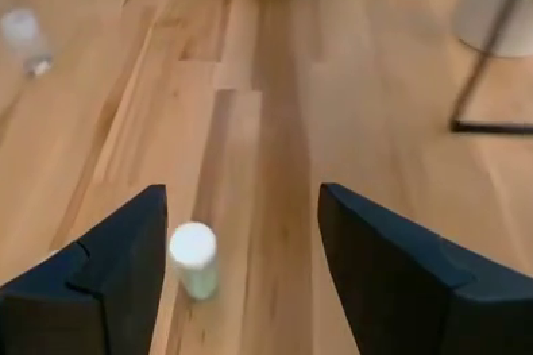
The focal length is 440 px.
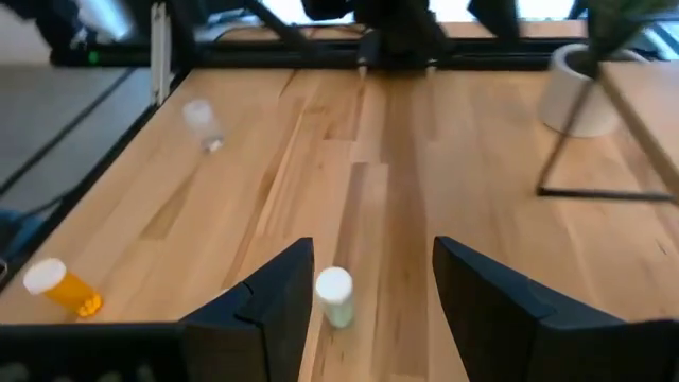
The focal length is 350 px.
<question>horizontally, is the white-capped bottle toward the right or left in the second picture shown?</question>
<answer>left</answer>
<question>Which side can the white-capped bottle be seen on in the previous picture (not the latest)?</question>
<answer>left</answer>
